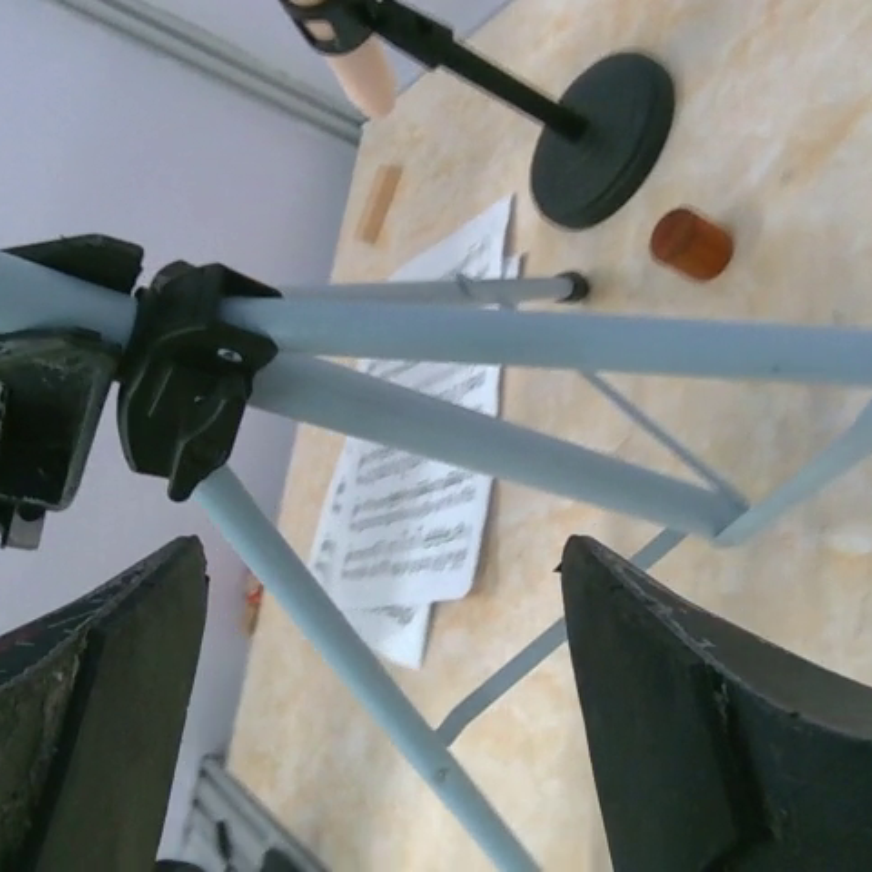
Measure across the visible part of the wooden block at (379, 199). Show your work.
Actual size ≈ 8.1 cm
Opposite edges: (365, 242), (392, 163)
Size in pixels = √((392 - 365)² + (242 - 163)²) = 83 px
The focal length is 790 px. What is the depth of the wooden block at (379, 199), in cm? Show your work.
Distance = focal length × actual size / size in pixels = 790 × 8.1 / 83 = 77.1 cm
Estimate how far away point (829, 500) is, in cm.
31.5
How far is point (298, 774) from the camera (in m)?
0.639
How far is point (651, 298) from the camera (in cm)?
43.1
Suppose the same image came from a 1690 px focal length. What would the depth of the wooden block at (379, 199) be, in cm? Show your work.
Distance = focal length × actual size / size in pixels = 1690 × 8.1 / 83 = 164.9 cm
